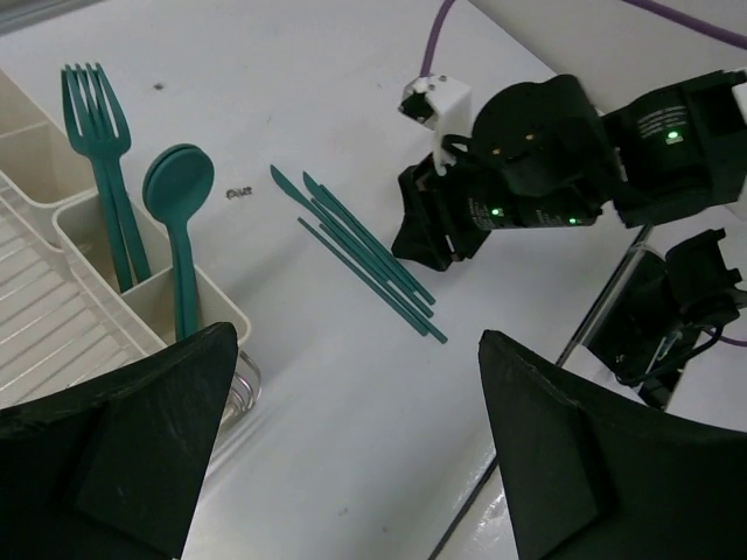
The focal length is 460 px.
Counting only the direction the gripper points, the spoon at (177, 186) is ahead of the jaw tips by 11.0cm.
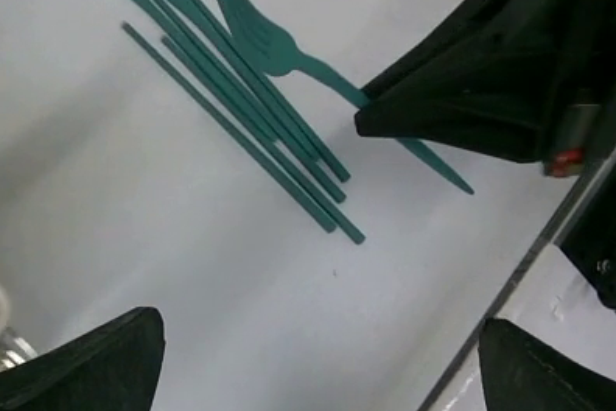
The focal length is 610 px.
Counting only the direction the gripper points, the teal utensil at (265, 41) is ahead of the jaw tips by 30.1cm.
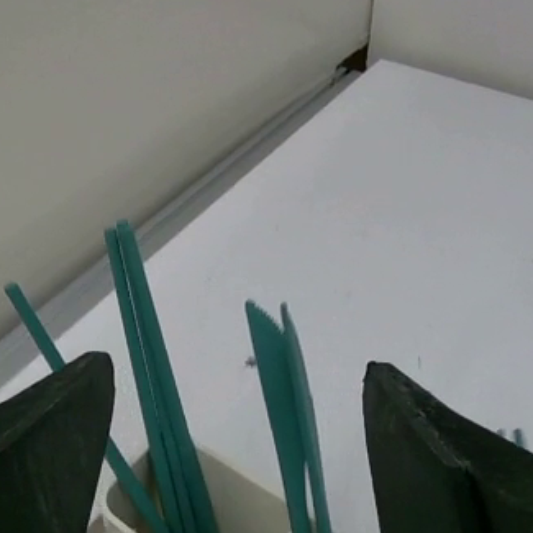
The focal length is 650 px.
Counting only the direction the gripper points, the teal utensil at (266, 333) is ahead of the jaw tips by 3.9cm.
